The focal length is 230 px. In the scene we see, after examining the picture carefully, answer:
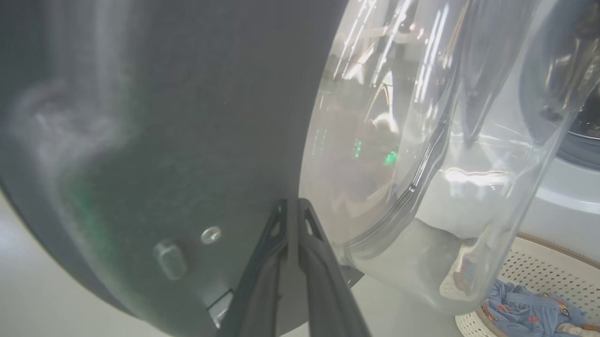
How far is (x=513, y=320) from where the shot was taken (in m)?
0.410

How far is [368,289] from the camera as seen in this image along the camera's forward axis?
530 mm

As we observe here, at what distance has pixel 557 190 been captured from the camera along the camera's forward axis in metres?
0.390

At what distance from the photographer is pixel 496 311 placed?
0.434 m

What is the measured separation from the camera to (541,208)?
425 millimetres

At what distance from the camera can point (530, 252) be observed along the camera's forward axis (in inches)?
17.80

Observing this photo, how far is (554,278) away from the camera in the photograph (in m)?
0.452

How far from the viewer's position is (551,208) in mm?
412
